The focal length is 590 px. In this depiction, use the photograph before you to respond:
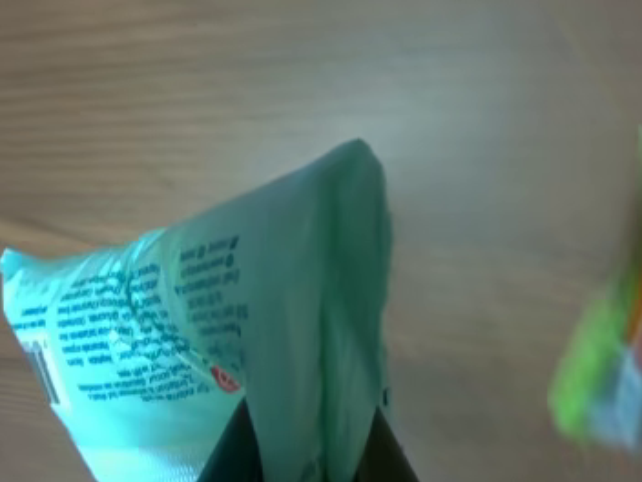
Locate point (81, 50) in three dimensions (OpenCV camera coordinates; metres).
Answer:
(-0.124, -0.099, 0.299)

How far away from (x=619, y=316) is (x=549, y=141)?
9.1 centimetres

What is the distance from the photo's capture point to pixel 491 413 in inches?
11.69

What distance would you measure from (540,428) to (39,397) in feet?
0.840

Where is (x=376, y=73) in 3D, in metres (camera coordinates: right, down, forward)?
(0.028, -0.083, 0.291)

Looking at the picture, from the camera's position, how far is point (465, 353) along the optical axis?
296mm

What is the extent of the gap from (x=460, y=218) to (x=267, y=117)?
0.108 metres

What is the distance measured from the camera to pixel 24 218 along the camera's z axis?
1.000 ft

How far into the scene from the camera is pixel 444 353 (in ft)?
0.974

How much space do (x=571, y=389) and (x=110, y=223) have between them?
245mm

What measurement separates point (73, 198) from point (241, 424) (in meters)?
0.254

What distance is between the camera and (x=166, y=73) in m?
0.297

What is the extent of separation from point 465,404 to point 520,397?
2.7 centimetres

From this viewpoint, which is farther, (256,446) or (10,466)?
(10,466)

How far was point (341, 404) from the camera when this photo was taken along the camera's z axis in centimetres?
7.4

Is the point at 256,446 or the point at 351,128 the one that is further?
the point at 351,128

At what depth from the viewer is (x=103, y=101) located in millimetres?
300

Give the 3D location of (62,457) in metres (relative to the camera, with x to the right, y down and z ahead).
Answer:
(-0.135, 0.113, 0.311)

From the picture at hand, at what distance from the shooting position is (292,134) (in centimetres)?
29.5

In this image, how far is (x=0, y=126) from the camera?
0.303 metres

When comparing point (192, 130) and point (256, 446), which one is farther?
point (192, 130)
